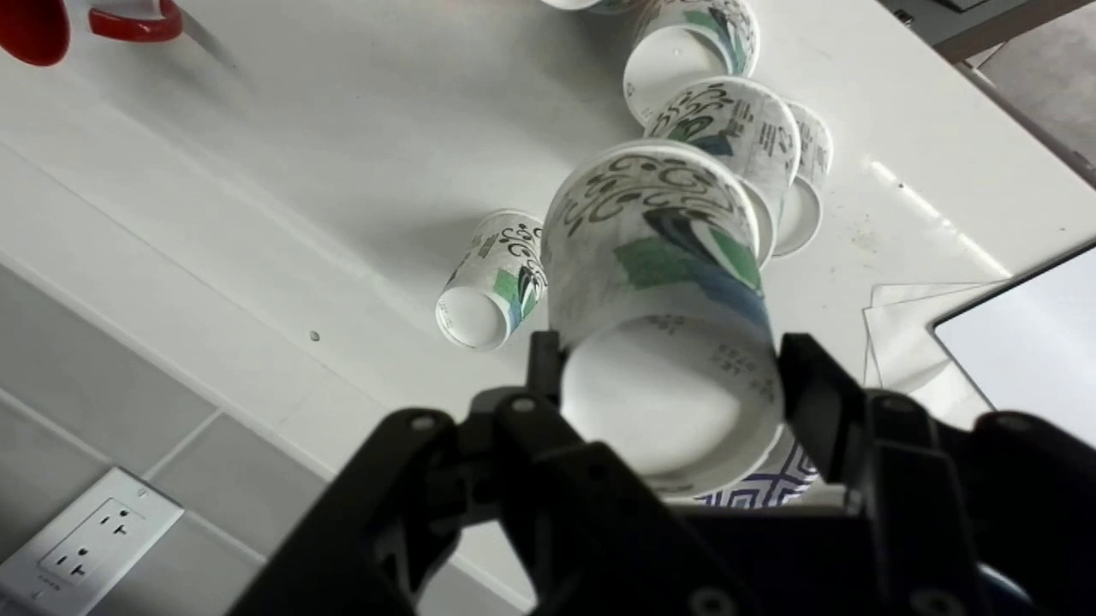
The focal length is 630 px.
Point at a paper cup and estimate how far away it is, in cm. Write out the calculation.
Location: (497, 287)
Edge pixels: (460, 262), (536, 303)
Size in pixels = √((536 − 460)² + (303 − 262)²) = 86 px
Real size ≈ 6.7 cm
Depth = focal length × real size / size in pixels = 630 × 6.7 / 86 = 49.1 cm
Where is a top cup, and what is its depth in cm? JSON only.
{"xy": [698, 35], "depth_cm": 34.5}
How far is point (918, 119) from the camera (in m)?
0.43
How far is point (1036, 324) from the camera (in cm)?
47.2
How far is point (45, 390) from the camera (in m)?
0.56
